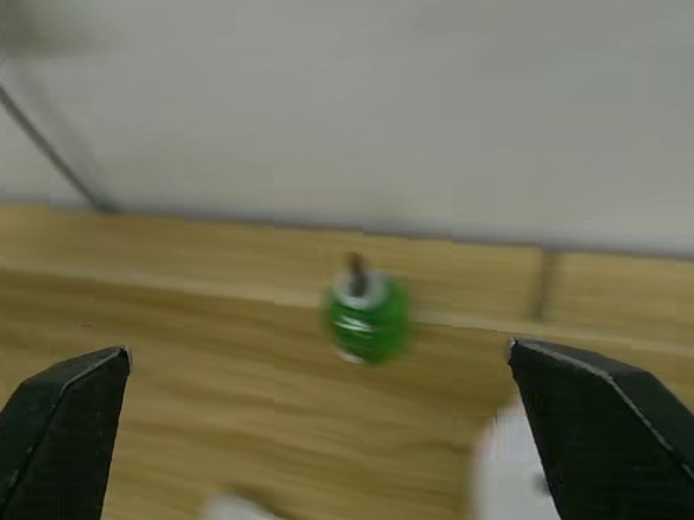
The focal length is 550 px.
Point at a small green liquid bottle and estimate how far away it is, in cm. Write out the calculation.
Position in the image: (365, 311)
Opposite edges: (328, 293), (405, 338)
Size in pixels = sqrt((405 - 328)^2 + (338 - 293)^2) = 89 px
Physical size ≈ 4.7 cm
Distance from the camera = focal length * physical size / size in pixels = 550 * 4.7 / 89 = 29.0 cm
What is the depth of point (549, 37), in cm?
19.9
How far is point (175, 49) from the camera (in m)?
0.252
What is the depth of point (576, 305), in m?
0.277
